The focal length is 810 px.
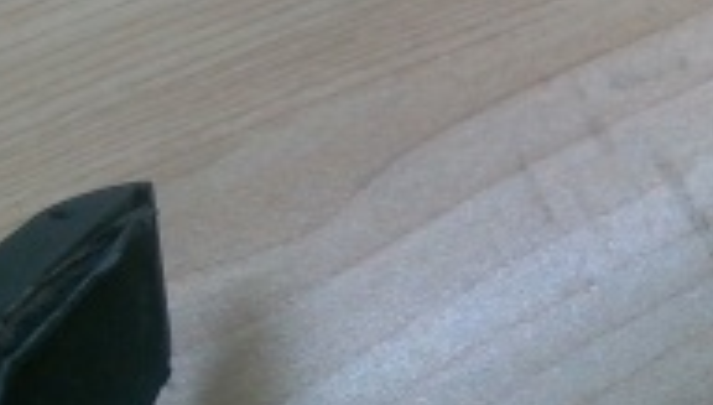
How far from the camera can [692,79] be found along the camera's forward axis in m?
0.118

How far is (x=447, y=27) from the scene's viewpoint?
12.7 centimetres

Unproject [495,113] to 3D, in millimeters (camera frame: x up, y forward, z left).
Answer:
(14, 121, -21)

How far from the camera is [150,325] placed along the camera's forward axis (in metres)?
0.089

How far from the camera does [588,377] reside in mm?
105

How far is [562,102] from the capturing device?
120 millimetres

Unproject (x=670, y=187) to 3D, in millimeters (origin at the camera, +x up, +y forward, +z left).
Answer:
(2, 112, -46)

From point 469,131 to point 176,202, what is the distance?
0.148 feet

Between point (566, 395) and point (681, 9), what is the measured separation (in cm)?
6.4

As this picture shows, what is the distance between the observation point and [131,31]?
135 mm

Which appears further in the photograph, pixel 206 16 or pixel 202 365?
pixel 206 16

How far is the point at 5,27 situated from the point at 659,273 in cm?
11.2

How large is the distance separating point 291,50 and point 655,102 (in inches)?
2.26

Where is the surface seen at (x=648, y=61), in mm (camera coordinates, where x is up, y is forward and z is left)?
(22, 120, -45)

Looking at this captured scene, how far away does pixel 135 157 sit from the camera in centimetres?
12.7

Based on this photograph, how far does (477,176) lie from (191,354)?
47 millimetres

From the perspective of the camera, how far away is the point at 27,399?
68 mm

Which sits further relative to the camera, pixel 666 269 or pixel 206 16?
pixel 206 16

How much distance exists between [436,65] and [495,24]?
0.012 metres

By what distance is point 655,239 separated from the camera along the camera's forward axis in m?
0.110
